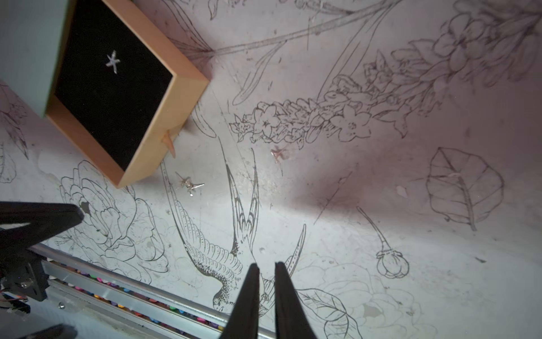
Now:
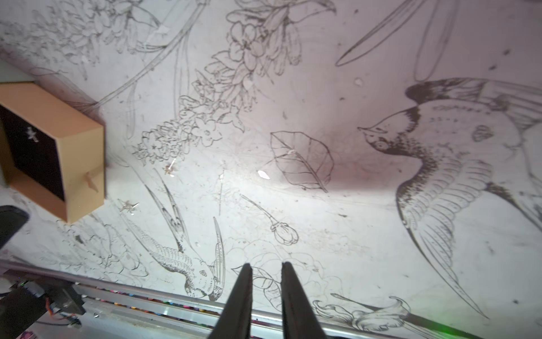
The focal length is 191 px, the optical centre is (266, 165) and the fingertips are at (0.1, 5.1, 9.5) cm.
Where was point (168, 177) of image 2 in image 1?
[265, 164]
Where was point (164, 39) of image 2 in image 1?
[354, 4]
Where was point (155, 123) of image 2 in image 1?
[284, 96]
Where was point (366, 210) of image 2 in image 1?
[514, 260]
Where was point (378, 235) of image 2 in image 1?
[514, 292]
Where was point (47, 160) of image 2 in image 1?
[118, 99]
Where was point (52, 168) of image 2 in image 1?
[122, 111]
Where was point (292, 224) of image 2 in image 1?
[409, 255]
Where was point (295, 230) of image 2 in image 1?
[408, 263]
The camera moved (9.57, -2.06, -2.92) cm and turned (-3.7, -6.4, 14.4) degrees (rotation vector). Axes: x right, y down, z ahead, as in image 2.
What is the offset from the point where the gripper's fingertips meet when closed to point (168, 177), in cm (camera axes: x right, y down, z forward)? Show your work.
In image 1: (265, 164)
Lens distortion: small
Without the rotation = (265, 164) rotated by (3.7, 6.4, -14.4) degrees = (284, 149)
Shift in x = 284 - 168 = 116 px
Pixels from centre = 284 - 266 = 18 px
Depth = (focal length × move right - pixels from centre × move ahead) / shift = (191 × 9.57 - 18 × (-2.92)) / 116 = (1827.87 - (-52.56)) / 116 = 1880.43 / 116 = 16.2 cm
Right of the camera = (x - centre x) × depth / focal length = (168 - 266) × 16.2 / 191 = -8.3 cm
Down from the camera = (y - centre y) × depth / focal length = (177 - 165) × 16.2 / 191 = 1.0 cm
Offset = (right, down, depth) - fingertips = (-8.3, 1.0, 16.2) - (0.1, 5.1, 9.5) = (-8.4, -4.1, 6.7) cm
Between the fingers? no
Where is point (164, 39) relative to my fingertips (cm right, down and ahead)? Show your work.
In image 1: (354, 4)
Lens distortion: small
Without the rotation = (354, 4) rotated by (3.7, 6.4, -14.4) degrees = (337, -49)
Shift in x = 337 - 164 = 173 px
Pixels from centre = 337 - 266 = 71 px
Depth = (focal length × move right - pixels from centre × move ahead) / shift = (191 × 9.57 - 71 × (-2.92)) / 173 = (1827.87 - (-207.32)) / 173 = 2035.19 / 173 = 11.8 cm
Right of the camera ≈ -6.3 cm
Down from the camera ≈ -7.3 cm
Offset = (right, down, depth) - fingertips = (-6.3, -7.3, 11.8) - (0.1, 5.1, 9.5) = (-6.4, -12.4, 2.3) cm
Between the fingers? no
